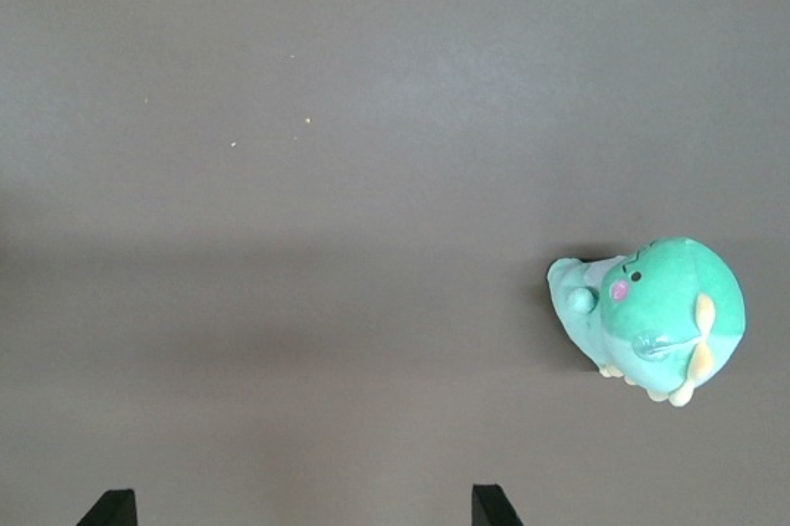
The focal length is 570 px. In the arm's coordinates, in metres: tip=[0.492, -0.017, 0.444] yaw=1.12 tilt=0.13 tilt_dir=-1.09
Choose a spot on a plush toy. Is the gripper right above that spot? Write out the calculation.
Plush toy: pixel (654, 313)
Spot straight below the gripper: (360, 255)
Offset right in the picture ≈ 0.230 m
Offset up in the picture ≈ -0.019 m
Picture right, in the arm's axes = (cos(yaw), sin(yaw)) = (cos(1.12), sin(1.12)) = (0.436, 0.900)
Picture up, in the arm's axes = (-sin(yaw), cos(yaw)) = (-0.900, 0.436)
Move = offset right × picture right + offset up × picture up = 0.230 × (0.436, 0.900) + (-0.019) × (-0.900, 0.436) = (0.117, 0.199) m
Target = tip + move = (0.492, -0.017) + (0.117, 0.199) = (0.609, 0.182) m
Distance to move = √(0.117² + 0.199²) = 0.231 m
Lined up (within 0.02 m)? 0.231 ≥ 0.02, so no
